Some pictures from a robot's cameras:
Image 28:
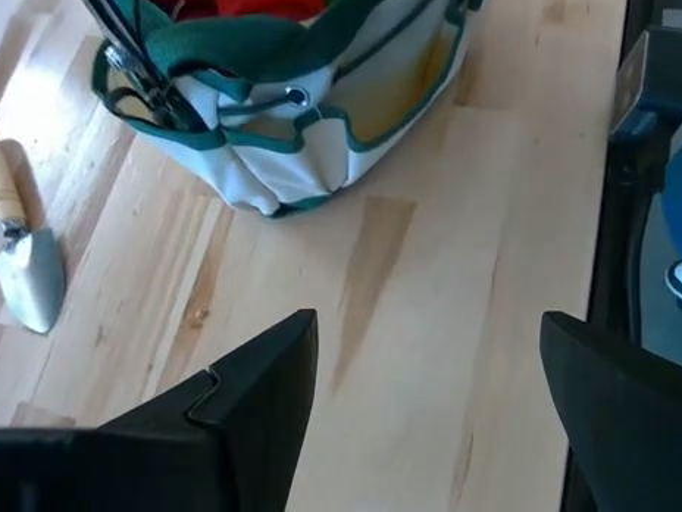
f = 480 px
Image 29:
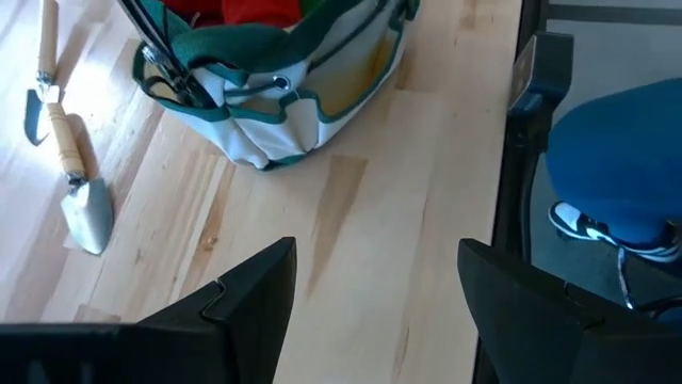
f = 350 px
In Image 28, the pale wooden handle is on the left.
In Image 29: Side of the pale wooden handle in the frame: left.
